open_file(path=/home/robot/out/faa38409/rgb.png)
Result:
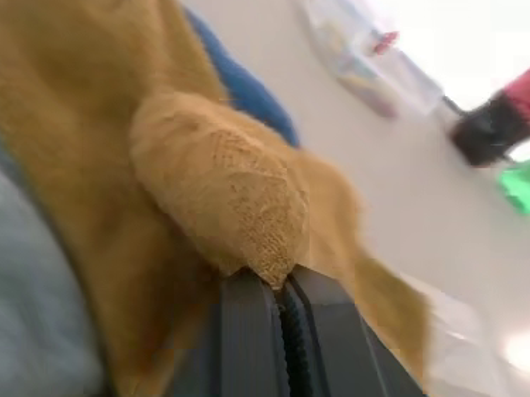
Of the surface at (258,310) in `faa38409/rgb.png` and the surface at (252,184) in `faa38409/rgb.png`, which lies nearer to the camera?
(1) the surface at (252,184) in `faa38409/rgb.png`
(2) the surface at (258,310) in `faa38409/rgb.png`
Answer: 2
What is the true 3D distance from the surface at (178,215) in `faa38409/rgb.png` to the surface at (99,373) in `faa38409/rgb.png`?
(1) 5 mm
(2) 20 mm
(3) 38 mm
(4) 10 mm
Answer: 3
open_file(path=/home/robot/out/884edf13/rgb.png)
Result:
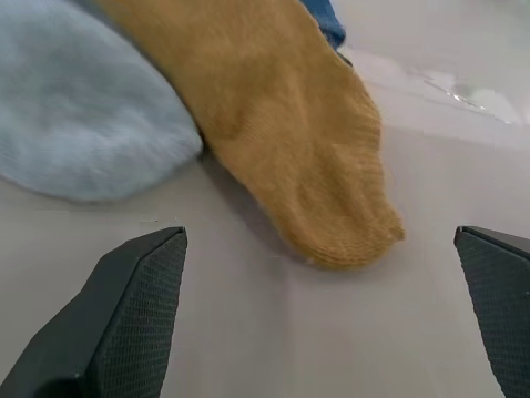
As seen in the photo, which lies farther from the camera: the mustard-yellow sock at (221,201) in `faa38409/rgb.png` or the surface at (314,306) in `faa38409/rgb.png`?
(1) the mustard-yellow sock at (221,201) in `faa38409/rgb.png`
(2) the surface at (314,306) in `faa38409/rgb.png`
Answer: 1
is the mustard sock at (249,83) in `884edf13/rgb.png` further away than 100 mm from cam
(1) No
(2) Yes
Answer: 2
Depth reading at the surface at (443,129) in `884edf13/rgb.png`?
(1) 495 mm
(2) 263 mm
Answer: 2
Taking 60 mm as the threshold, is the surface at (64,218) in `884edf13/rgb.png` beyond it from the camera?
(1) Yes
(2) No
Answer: 1
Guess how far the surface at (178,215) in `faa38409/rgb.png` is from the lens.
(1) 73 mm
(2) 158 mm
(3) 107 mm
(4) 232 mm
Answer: 3
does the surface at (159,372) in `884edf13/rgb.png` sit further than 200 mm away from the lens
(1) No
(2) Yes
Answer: 1
